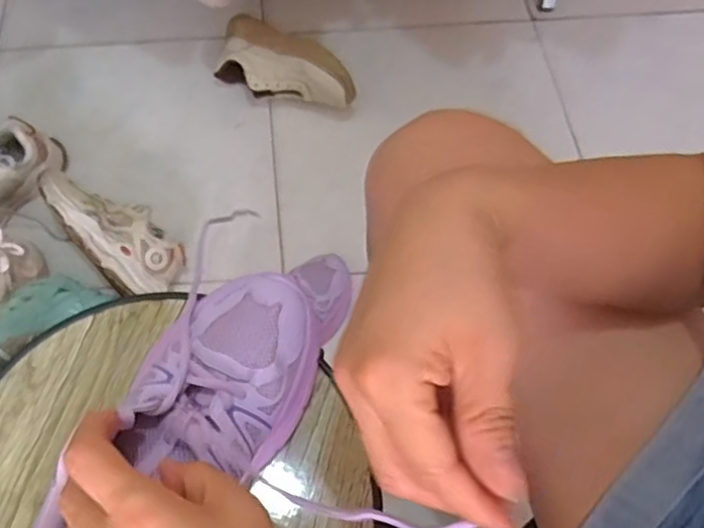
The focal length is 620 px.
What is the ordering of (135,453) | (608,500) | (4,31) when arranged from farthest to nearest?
(4,31)
(608,500)
(135,453)

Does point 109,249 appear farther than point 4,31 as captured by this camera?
No

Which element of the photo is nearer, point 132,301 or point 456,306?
point 456,306

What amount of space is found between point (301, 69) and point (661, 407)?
2.407 ft

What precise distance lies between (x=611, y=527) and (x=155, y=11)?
1.142 meters

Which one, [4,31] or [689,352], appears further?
[4,31]

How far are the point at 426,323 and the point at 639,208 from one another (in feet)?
0.534

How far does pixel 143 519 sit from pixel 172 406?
0.100 metres

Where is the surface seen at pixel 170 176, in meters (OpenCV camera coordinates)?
(-0.295, -0.142, 0.977)

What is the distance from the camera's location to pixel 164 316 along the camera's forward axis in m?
0.431

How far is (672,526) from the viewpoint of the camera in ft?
1.313

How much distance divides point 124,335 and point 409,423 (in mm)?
261

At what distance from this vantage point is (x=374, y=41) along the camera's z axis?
104.0cm

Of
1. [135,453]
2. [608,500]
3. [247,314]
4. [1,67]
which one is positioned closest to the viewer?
[135,453]

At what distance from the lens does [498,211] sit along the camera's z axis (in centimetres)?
27.3

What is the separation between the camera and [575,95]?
1105mm

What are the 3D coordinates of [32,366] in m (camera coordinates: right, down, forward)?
(-0.222, 0.071, 0.406)

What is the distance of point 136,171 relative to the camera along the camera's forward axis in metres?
0.972

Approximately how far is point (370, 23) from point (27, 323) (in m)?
0.795

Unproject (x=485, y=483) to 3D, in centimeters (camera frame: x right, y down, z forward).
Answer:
(4.8, 8.0, 23.7)

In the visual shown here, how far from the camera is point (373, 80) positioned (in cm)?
100.0

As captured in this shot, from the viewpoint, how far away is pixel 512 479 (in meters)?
0.235

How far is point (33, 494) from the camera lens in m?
0.369
